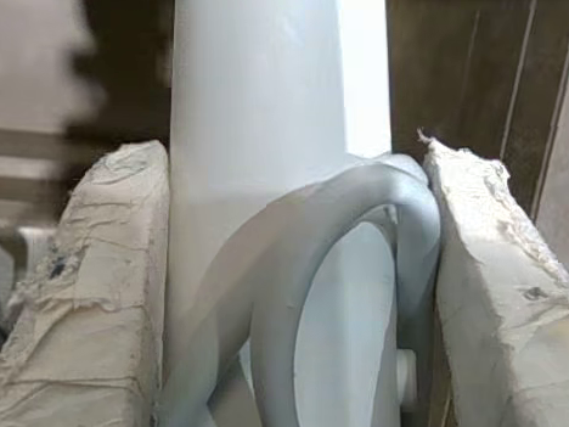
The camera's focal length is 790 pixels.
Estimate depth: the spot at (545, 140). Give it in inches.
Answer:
24.0 inches
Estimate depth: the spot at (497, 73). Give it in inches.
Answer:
26.4 inches
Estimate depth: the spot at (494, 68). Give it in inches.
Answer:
26.8 inches
